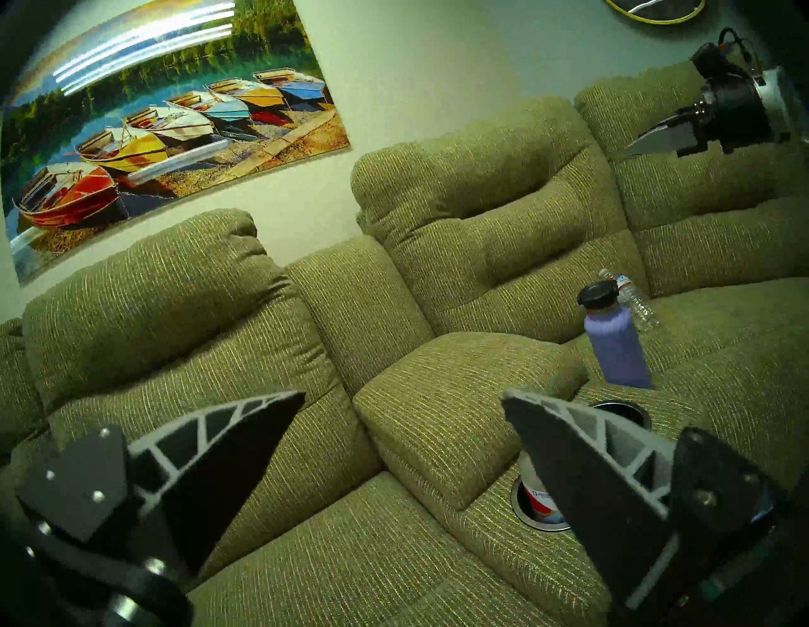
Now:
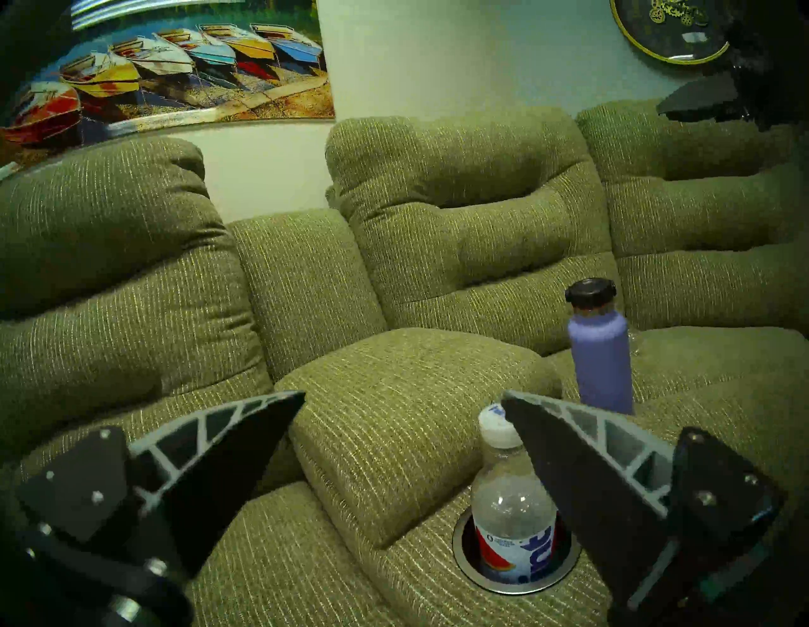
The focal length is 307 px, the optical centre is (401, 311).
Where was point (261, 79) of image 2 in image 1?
[277, 125]
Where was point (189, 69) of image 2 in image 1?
[209, 129]
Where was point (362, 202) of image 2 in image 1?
[393, 228]
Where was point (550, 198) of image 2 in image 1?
[562, 190]
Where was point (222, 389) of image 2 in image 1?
[315, 410]
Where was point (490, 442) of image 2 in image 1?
hidden
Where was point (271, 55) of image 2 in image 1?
[280, 100]
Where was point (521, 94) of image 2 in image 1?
[519, 74]
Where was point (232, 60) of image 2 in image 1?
[246, 113]
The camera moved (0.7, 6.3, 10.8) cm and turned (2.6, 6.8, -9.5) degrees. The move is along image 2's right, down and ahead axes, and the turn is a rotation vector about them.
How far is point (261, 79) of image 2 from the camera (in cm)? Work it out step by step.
Match in image 1: (277, 125)
Lens distortion: too large to triangulate
Depth: about 83.6 cm
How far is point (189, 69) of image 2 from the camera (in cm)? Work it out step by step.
Match in image 1: (209, 129)
Lens distortion: too large to triangulate
Depth: about 71.1 cm
